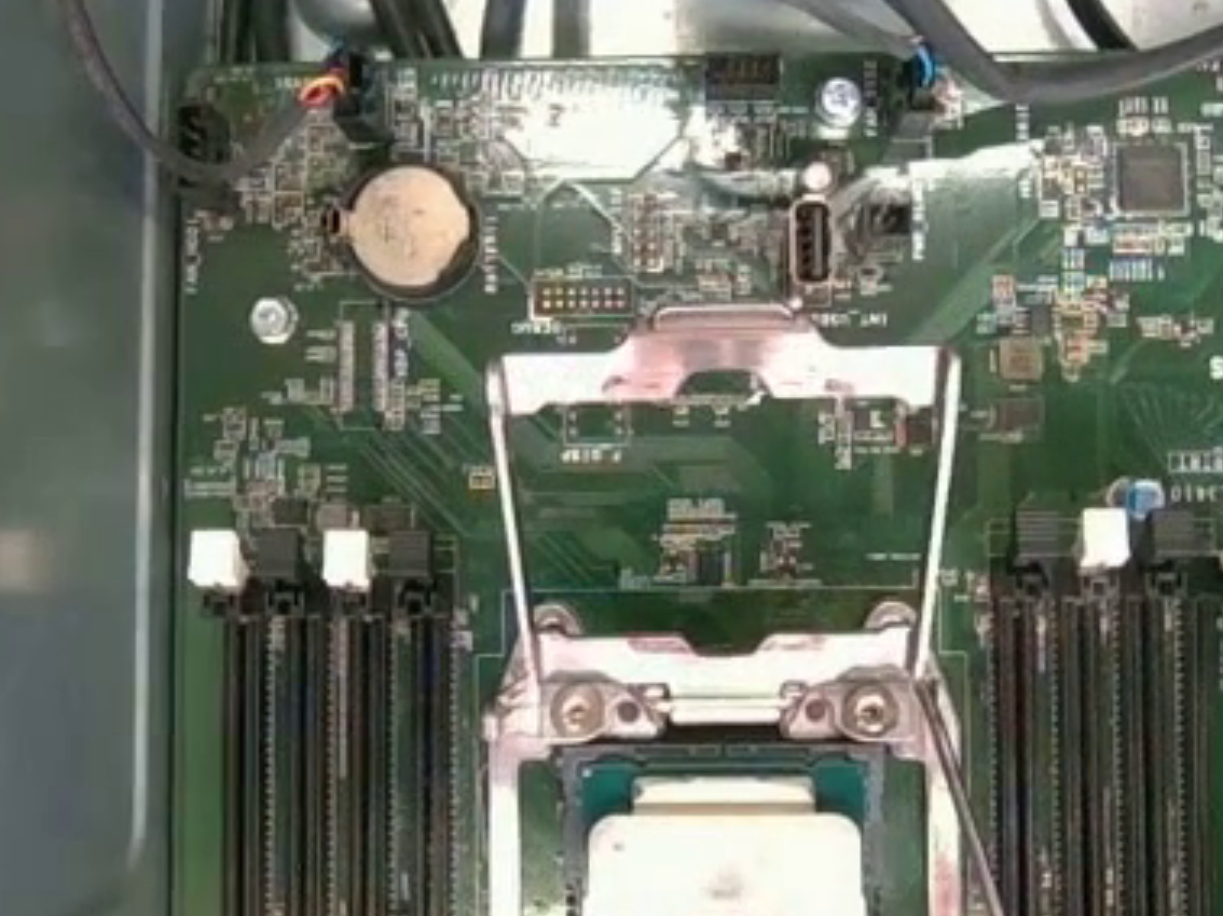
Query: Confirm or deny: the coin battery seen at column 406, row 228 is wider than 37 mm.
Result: nope
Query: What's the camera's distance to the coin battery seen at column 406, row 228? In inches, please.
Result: 8.2
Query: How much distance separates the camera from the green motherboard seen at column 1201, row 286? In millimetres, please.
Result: 211
